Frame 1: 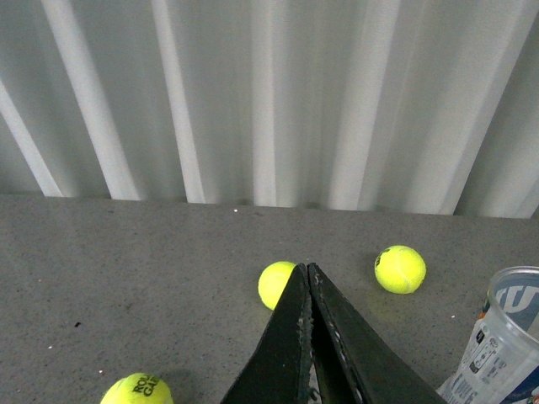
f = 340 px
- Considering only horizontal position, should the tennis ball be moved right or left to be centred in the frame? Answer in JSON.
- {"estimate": "left"}
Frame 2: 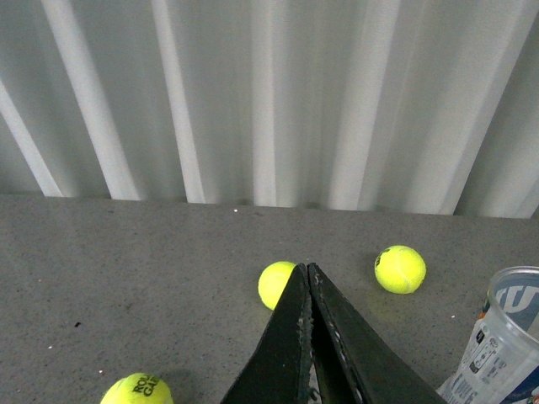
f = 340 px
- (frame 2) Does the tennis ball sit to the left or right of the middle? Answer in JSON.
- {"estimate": "right"}
